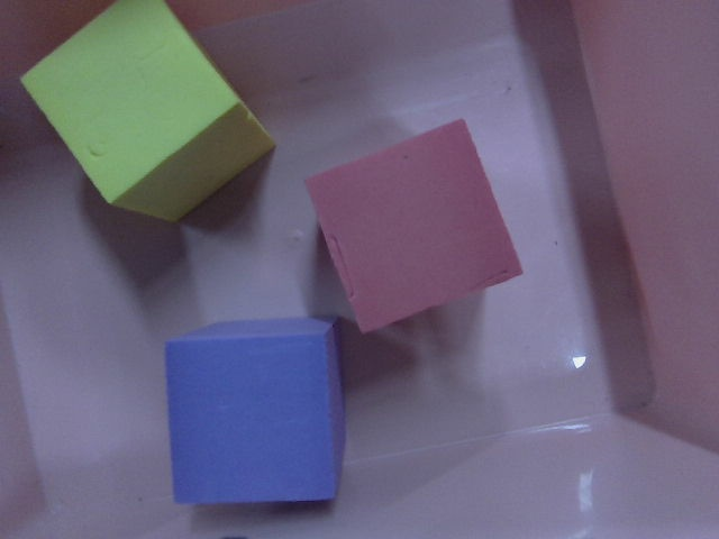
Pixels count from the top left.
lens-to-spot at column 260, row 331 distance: 0.201 m
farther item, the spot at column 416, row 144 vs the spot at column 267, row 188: the spot at column 267, row 188
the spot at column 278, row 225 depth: 0.250 m
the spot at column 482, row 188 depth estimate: 0.185 m
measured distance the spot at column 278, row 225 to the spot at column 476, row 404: 0.127 m
